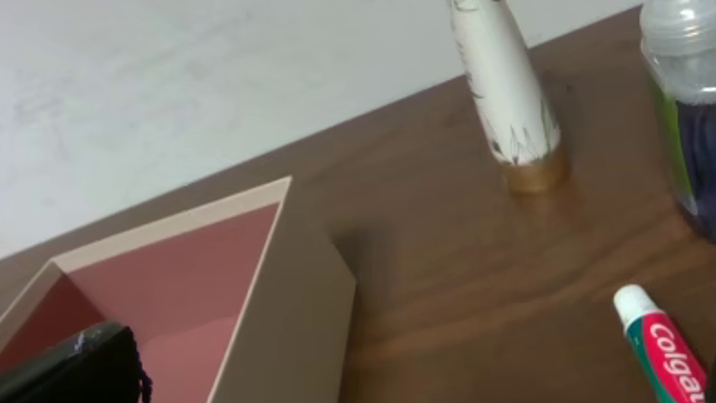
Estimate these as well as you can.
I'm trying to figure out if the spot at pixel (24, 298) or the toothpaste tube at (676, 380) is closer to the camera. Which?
toothpaste tube at (676, 380)
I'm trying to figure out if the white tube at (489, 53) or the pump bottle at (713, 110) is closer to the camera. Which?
pump bottle
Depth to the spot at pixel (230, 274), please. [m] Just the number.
0.415
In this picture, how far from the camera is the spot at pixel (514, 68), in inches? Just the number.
13.7
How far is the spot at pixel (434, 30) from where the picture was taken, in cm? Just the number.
57.7
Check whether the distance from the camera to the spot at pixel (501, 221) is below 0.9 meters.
Yes
